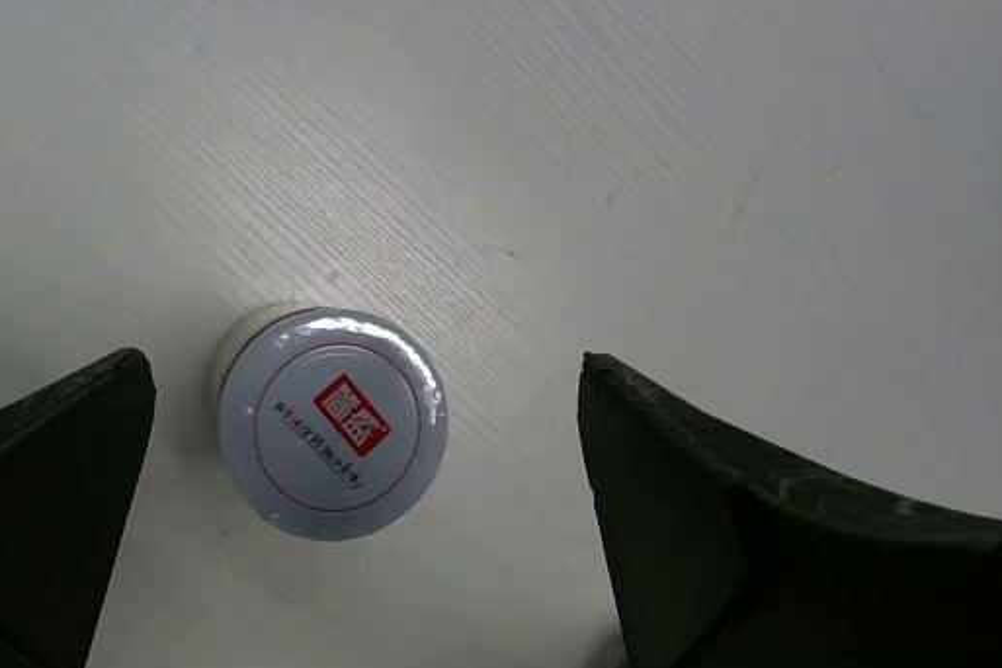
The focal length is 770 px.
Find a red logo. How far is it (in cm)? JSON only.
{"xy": [362, 426], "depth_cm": 20.1}
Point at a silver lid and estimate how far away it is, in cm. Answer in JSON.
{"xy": [333, 403], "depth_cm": 19.9}
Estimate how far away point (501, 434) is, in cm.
31.3
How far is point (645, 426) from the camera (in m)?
0.108
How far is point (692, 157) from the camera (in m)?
0.339
